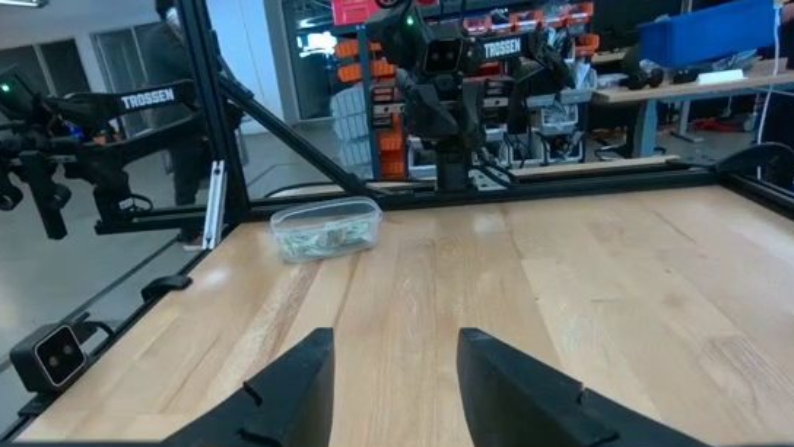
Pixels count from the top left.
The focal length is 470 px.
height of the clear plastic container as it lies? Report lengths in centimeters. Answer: 3.8
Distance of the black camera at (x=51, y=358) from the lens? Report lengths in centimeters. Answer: 40.4
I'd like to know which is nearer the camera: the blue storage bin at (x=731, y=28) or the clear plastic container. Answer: clear plastic container
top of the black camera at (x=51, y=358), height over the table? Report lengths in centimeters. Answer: 5.4
